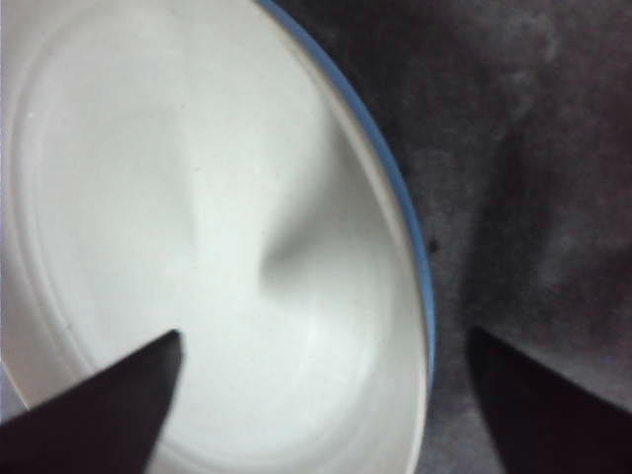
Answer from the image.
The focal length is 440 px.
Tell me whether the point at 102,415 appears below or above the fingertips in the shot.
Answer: below
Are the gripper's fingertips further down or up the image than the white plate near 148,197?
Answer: down
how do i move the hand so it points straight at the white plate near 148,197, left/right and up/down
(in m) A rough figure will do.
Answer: 0.07 to the left; 0.03 up
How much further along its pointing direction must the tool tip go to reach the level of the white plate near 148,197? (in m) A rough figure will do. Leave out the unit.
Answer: 0.06
